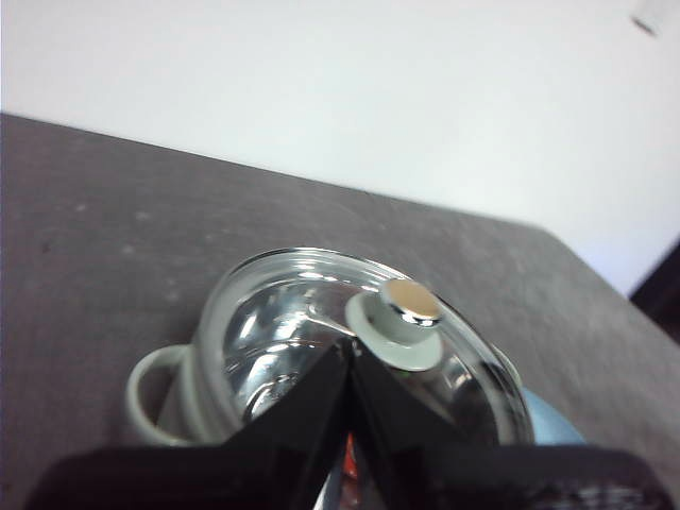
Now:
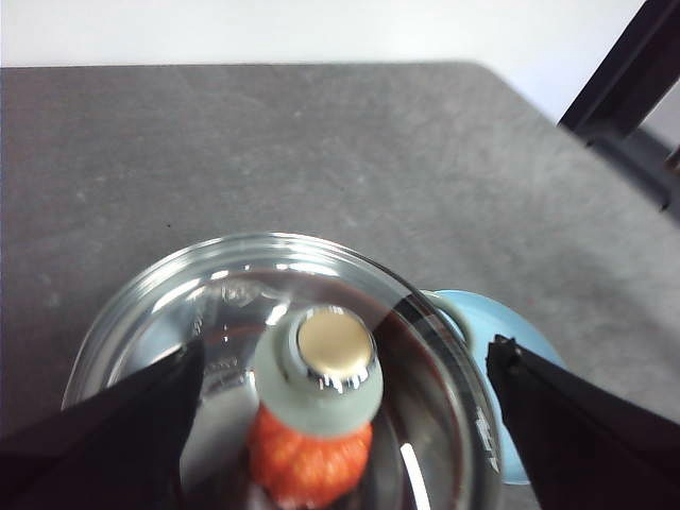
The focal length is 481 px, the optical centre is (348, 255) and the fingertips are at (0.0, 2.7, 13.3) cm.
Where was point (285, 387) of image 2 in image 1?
[370, 327]
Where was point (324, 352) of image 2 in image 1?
[405, 301]
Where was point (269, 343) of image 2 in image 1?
[358, 300]
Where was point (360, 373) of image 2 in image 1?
[427, 320]
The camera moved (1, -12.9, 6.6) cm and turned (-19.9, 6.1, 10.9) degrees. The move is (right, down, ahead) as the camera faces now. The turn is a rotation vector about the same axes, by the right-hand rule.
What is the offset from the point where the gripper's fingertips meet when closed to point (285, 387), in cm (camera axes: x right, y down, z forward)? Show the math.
Match in image 1: (370, 327)
Lens distortion: small
With the camera's turn undone = (370, 327) rotated by (19.9, -6.1, -10.9) degrees = (316, 158)
Parallax in y = 158 - 387 = -229 px
Pixels from centre = 158 - 255 = -97 px
Depth = (focal length · move down - pixels from centre · move ahead) / parallax = (481 · (-12.9) - (-97) · 6.6) / (-229) = (-6204.9 - (-640.2)) / (-229) = -5564.7 / (-229) = 24.3 cm
Right of the camera = (x - centre x) · depth / focal length = (285 - 348) · 24.3 / 481 = -3.2 cm
Down from the camera = (y - centre y) · depth / focal length = (387 - 255) · 24.3 / 481 = 6.7 cm
From the fingertips = (right, down, depth) - fingertips = (-3.2, 6.7, 24.3) - (0.0, 2.7, 13.3) = (-3.2, 4.0, 11.0) cm
Between the fingers? no
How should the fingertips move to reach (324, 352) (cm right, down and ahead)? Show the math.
Match in image 1: (405, 301)
Lens distortion: small
With the camera's turn undone = (405, 301) rotated by (19.9, -6.1, -10.9) degrees = (346, 125)
Parallax in y = 125 - 352 = -227 px
Pixels from centre = 125 - 255 = -130 px
Depth = (focal length · move down - pixels from centre · move ahead) / parallax = (481 · (-12.9) - (-130) · 6.6) / (-227) = (-6204.9 - (-858)) / (-227) = -5346.9 / (-227) = 23.6 cm
Right of the camera = (x - centre x) · depth / focal length = (324 - 348) · 23.6 / 481 = -1.2 cm
Down from the camera = (y - centre y) · depth / focal length = (352 - 255) · 23.6 / 481 = 4.8 cm
From the fingertips = (right, down, depth) - fingertips = (-1.2, 4.8, 23.6) - (0.0, 2.7, 13.3) = (-1.2, 2.1, 10.3) cm
Between the fingers? no
